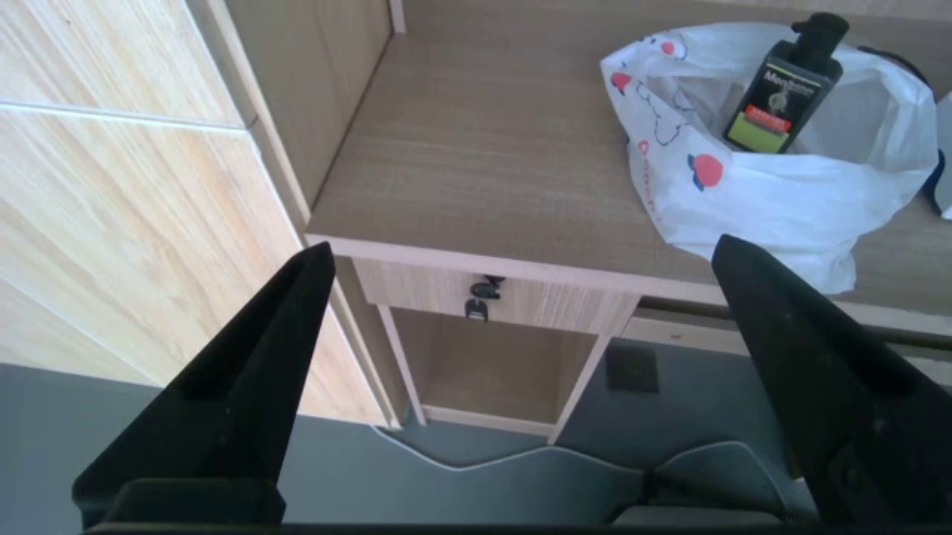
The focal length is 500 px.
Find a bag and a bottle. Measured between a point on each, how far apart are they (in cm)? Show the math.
Bag: pixel (798, 201), depth ≈ 35.1 cm
Bottle: pixel (798, 73), depth ≈ 42.0 cm
Offset across the image ≈ 13.0 cm
Depth offset = 42.0 − 35.1 = 6.9 cm
Distance = √(offset across the image² + depth offset²) = √(13.0² + 6.9²) = 14.7 cm
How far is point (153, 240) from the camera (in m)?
0.49
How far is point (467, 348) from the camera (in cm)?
99.0
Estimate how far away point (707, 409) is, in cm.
105.2
